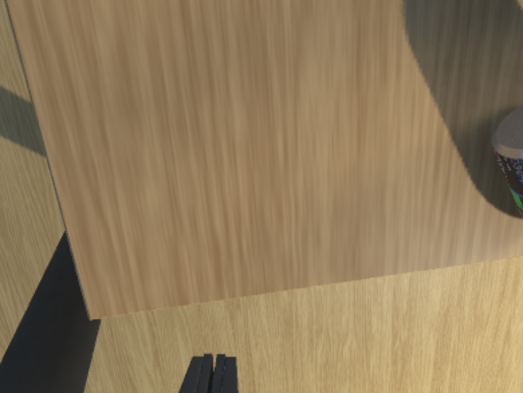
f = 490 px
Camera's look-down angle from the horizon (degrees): 67
